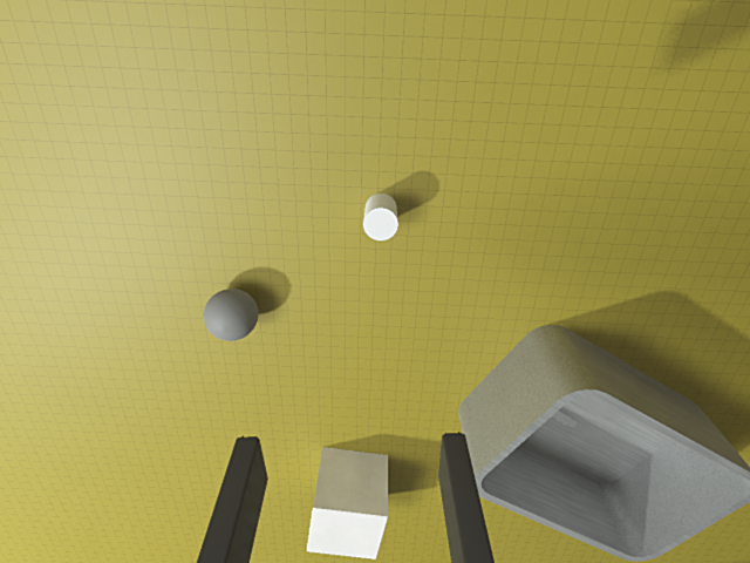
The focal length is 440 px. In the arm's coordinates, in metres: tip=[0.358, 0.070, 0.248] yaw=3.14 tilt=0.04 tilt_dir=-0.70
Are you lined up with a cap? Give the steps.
Cap: at (380, 217)
Spot straight below the gripper: (370, 226)
Error right in the picture ~ 0.006 m
Error up in the picture ~ 0.016 m
Picture right, in the arm's axes = (cos(yaw), sin(yaw)) = (cos(3.14), sin(3.14)) = (-1.000, 0.002)
Picture up, in the arm's axes = (-sin(yaw), cos(yaw)) = (-0.002, -1.000)
Move = error right * picture right + error up * picture up = 0.006 * (-1.000, 0.002) + 0.016 * (-0.002, -1.000) = (-0.006, -0.016) m
Target = tip + move = (0.358, 0.070) + (-0.006, -0.016) = (0.352, 0.054) m
Length of the move = sqrt((-0.006)**2 + (-0.016)**2) = 0.017 m
Lined up (within 0.02 m)? 0.017 < 0.02, so yes
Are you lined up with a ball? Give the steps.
Ball: at (231, 314)
Spot straight below the gripper: (370, 226)
Error right in the picture ~ -0.087 m
Error up in the picture ~ -0.046 m
Picture right, in the arm's axes = (cos(yaw), sin(yaw)) = (cos(3.14), sin(3.14)) = (-1.000, 0.002)
Picture up, in the arm's axes = (-sin(yaw), cos(yaw)) = (-0.002, -1.000)
Move = error right * picture right + error up * picture up = -0.087 * (-1.000, 0.002) + (-0.046) * (-0.002, -1.000) = (0.087, 0.046) m
Target = tip + move = (0.358, 0.070) + (0.087, 0.046) = (0.445, 0.116) m
Length of the move = sqrt(0.087**2 + 0.046**2) = 0.098 m
Lined up (within 0.02 m)? 0.098 >= 0.02, so no
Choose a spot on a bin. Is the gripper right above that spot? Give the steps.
Bin: at (606, 452)
Spot straight below the gripper: (370, 226)
Error right in the picture ~ 0.192 m
Error up in the picture ~ -0.202 m
Picture right, in the arm's axes = (cos(yaw), sin(yaw)) = (cos(3.14), sin(3.14)) = (-1.000, 0.002)
Picture up, in the arm's axes = (-sin(yaw), cos(yaw)) = (-0.002, -1.000)
Move = error right * picture right + error up * picture up = 0.192 * (-1.000, 0.002) + (-0.202) * (-0.002, -1.000) = (-0.192, 0.202) m
Target = tip + move = (0.358, 0.070) + (-0.192, 0.202) = (0.166, 0.272) m
Length of the move = sqrt((-0.192)**2 + 0.202**2) = 0.279 m
Lined up (within 0.02 m)? 0.279 >= 0.02, so no
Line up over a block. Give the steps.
Block: at (349, 503)
Spot straight below the gripper: (370, 226)
Error right in the picture ~ -0.020 m
Error up in the picture ~ -0.205 m
Picture right, in the arm's axes = (cos(yaw), sin(yaw)) = (cos(3.14), sin(3.14)) = (-1.000, 0.002)
Picture up, in the arm's axes = (-sin(yaw), cos(yaw)) = (-0.002, -1.000)
Move = error right * picture right + error up * picture up = -0.020 * (-1.000, 0.002) + (-0.205) * (-0.002, -1.000) = (0.020, 0.205) m
Target = tip + move = (0.358, 0.070) + (0.020, 0.205) = (0.378, 0.275) m
Length of the move = sqrt(0.020**2 + 0.205**2) = 0.206 m
Lined up already (within 0.02 m)? 0.206 >= 0.02, so no
